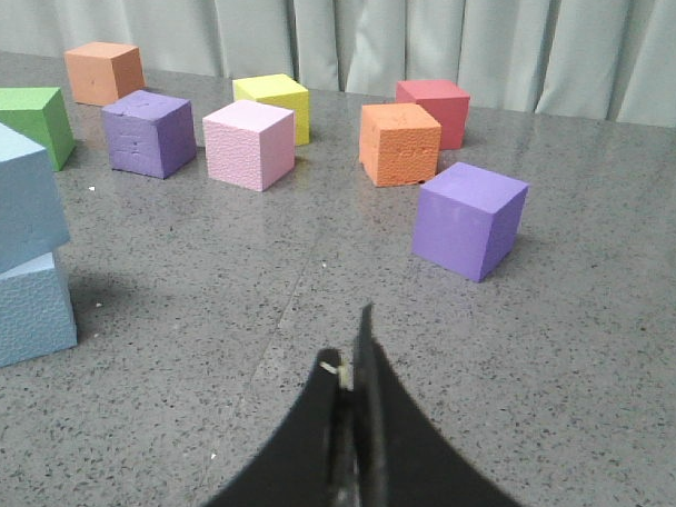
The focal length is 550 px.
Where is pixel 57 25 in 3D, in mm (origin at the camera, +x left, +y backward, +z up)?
(413, -806, 336)

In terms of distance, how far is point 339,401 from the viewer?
0.295 feet

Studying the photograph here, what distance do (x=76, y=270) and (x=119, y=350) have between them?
9.6cm

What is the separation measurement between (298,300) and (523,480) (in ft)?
0.583

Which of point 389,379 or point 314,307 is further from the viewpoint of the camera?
point 314,307

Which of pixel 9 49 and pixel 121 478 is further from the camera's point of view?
pixel 9 49

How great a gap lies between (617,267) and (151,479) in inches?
14.22

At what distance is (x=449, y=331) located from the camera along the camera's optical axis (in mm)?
361

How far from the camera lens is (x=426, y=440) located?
7.9cm

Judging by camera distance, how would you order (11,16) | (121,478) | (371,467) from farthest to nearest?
1. (11,16)
2. (121,478)
3. (371,467)

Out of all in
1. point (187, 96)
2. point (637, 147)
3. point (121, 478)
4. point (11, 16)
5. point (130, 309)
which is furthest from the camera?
point (11, 16)

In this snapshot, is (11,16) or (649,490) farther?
(11,16)

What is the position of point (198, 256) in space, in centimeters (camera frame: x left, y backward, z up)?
(10.7, -42.1, -0.2)

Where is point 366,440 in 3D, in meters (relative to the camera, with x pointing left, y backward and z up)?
(-0.005, -0.088, -0.030)

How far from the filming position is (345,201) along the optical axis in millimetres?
498

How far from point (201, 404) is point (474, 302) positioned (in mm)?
195

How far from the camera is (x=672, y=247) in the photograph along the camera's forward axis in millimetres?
458

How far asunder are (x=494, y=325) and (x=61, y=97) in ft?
1.496

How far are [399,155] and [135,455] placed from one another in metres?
0.341

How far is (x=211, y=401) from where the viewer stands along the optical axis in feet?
1.010

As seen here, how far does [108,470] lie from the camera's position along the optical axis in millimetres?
273

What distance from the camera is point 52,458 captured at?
277 millimetres

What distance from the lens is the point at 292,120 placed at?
52.2 cm
